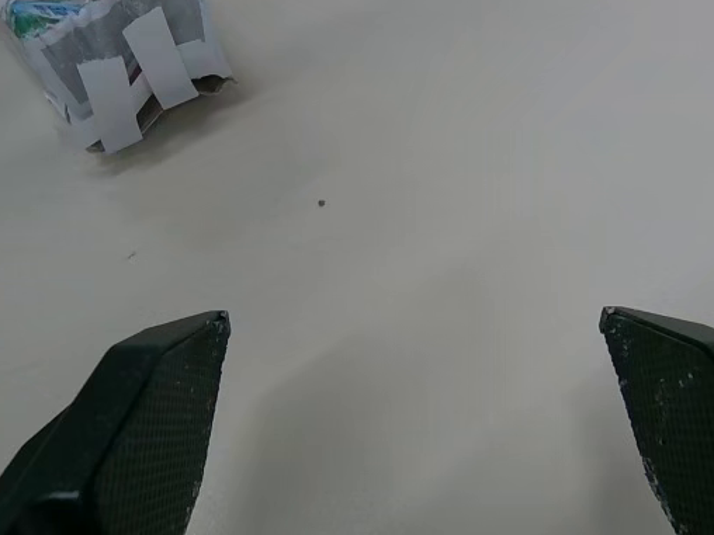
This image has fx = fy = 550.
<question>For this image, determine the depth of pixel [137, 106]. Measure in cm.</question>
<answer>approximately 16.1 cm</answer>
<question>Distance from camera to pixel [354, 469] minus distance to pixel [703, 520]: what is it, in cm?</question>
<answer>approximately 4.0 cm</answer>
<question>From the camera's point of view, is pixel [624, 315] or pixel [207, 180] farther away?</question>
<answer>pixel [207, 180]</answer>
